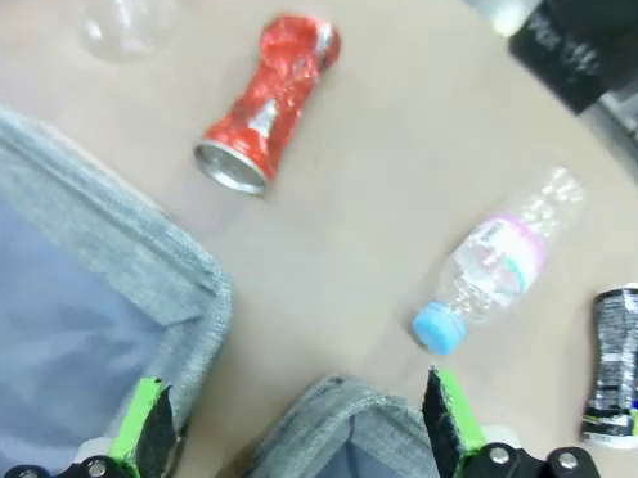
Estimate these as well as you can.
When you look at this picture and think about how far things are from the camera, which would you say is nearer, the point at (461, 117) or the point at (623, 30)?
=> It looks like the point at (461, 117) is nearer.
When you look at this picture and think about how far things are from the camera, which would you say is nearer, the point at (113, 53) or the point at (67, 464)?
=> It looks like the point at (67, 464) is nearer.
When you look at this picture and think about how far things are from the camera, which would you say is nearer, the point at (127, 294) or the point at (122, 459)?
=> It looks like the point at (122, 459) is nearer.
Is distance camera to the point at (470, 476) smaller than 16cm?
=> Yes
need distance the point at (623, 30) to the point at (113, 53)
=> About 102.2cm.
